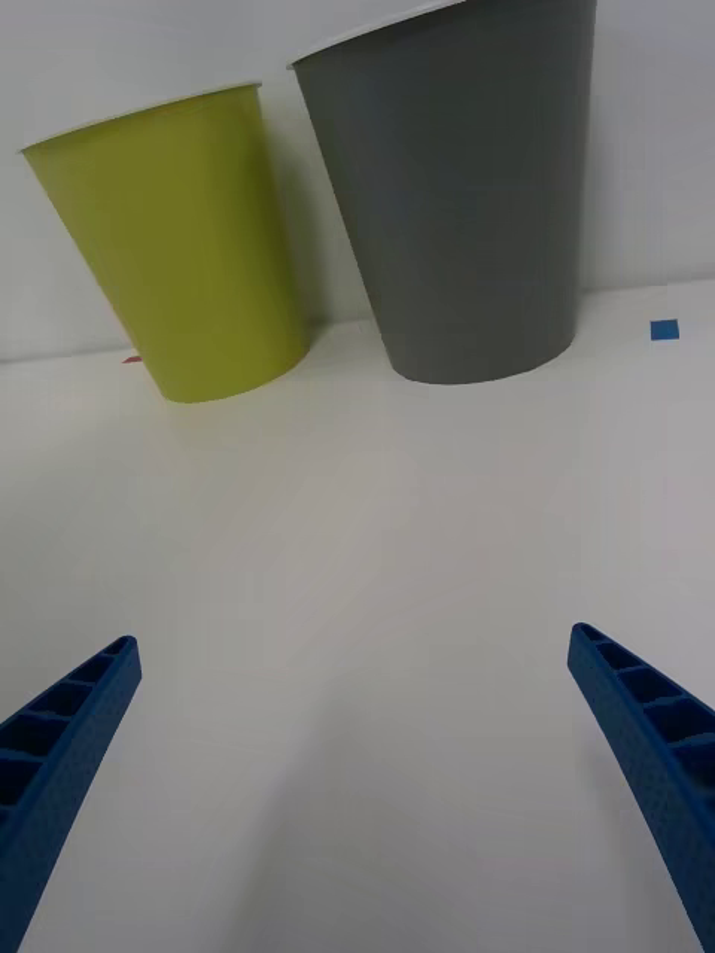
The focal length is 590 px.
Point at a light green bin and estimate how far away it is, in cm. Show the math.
Position in the image: (188, 246)
Endpoints: (137, 111), (221, 398)
Size in pixels = √((221 - 137)² + (398 - 111)²) = 299 px
Actual size ≈ 23.3 cm
Depth = focal length · actual size / size in pixels = 590 · 23.3 / 299 = 46.0 cm
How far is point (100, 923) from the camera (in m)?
0.192
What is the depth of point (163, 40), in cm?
52.1
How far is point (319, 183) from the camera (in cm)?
56.5
